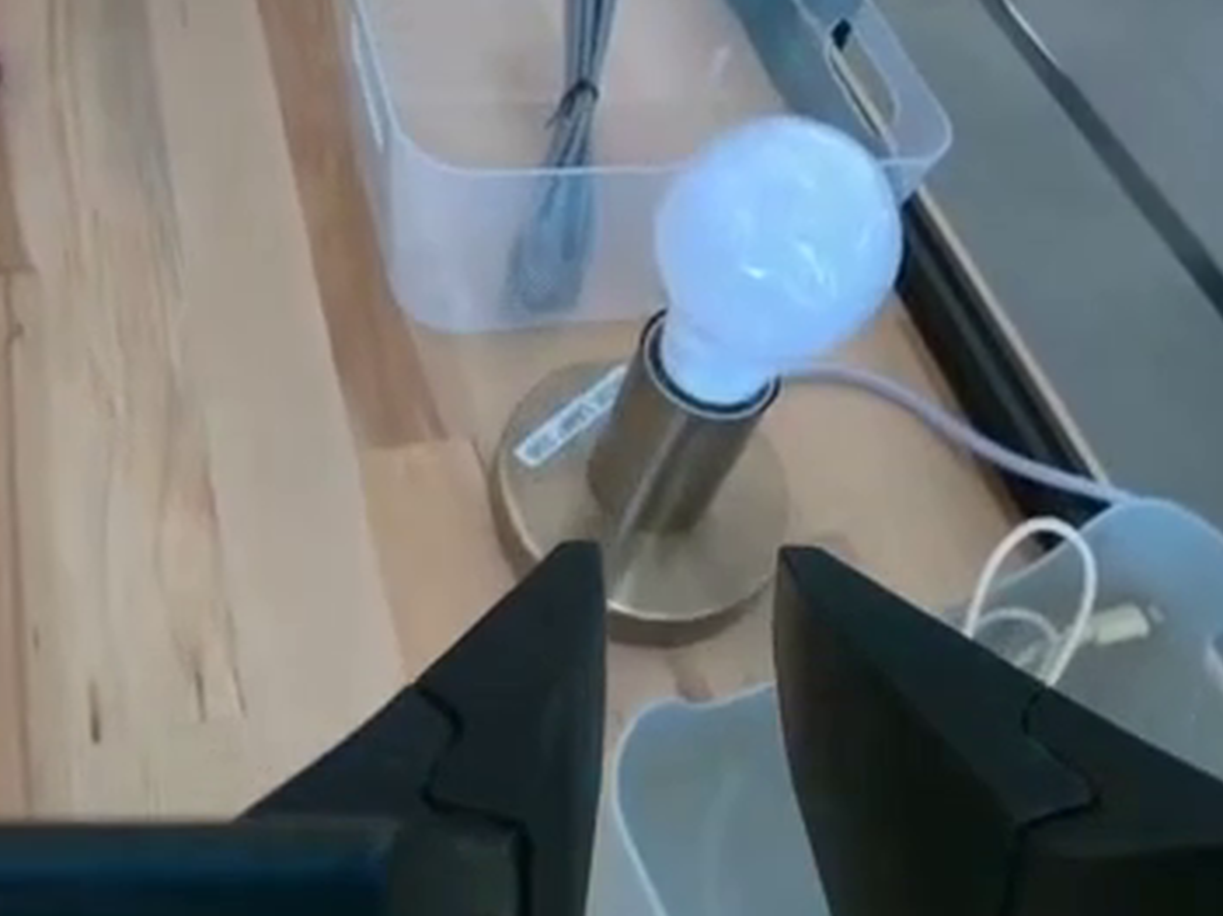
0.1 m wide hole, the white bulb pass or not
Yes
